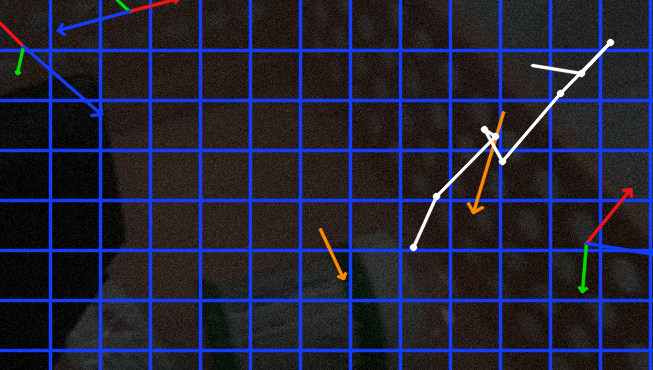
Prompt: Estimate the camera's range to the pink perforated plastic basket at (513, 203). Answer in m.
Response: 0.195 meters

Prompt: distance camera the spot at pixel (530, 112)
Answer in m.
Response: 0.178 meters

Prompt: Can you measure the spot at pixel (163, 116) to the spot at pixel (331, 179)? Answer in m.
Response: 0.068 meters

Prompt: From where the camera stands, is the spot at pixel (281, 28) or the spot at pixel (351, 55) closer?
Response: The spot at pixel (351, 55)

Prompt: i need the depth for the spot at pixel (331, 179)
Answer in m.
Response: 0.265 meters

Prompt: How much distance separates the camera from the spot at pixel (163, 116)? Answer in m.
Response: 0.280 meters

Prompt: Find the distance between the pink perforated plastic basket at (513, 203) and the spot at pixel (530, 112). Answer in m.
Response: 0.029 meters

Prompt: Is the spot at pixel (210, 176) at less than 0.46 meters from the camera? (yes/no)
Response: Yes

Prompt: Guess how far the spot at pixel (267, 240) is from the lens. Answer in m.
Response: 0.248 meters

